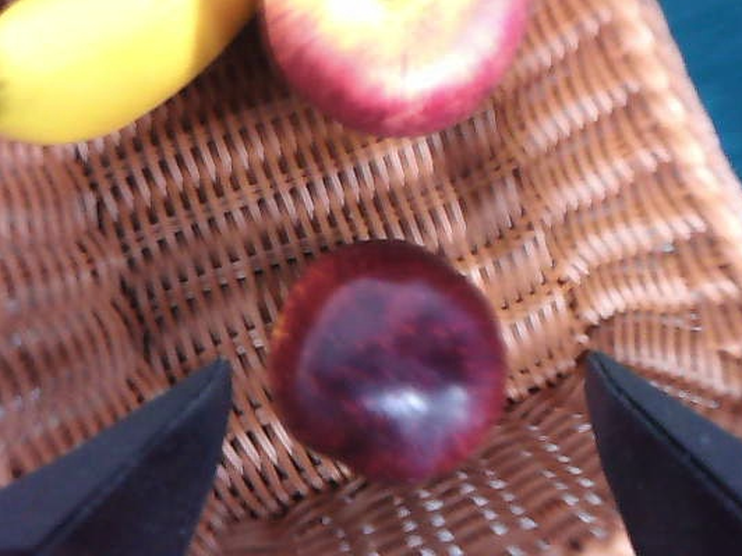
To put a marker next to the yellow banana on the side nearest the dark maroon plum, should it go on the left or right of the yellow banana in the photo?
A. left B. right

B

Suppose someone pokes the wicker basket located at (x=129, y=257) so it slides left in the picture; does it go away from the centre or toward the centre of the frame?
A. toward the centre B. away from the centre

B

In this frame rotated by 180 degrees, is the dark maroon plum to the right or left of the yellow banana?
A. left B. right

A

